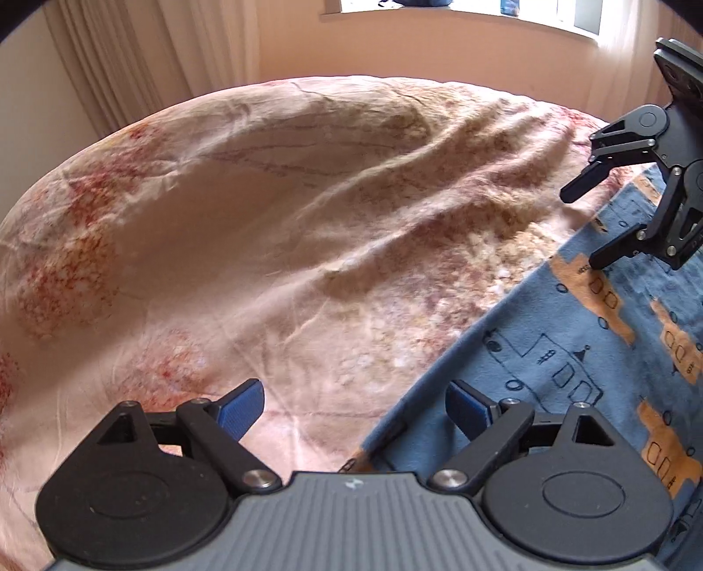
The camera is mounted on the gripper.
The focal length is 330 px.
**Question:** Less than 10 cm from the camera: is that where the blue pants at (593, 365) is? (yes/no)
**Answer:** no

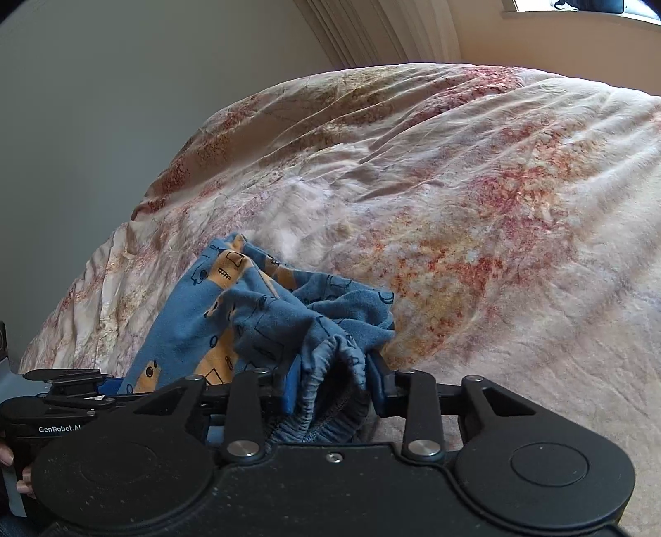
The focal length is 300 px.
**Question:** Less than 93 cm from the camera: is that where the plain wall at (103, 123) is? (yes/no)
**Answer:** no

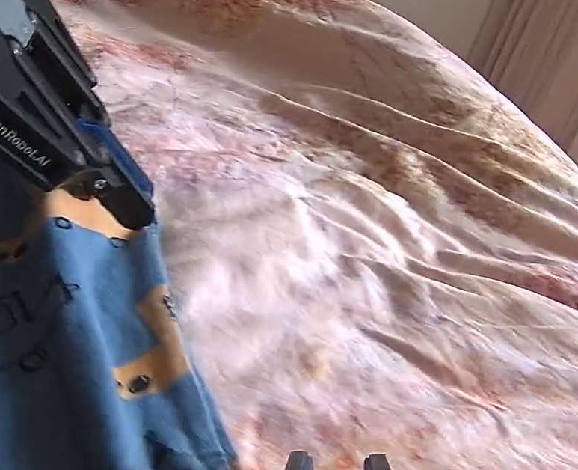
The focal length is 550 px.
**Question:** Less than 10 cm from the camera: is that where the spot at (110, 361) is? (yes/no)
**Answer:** no

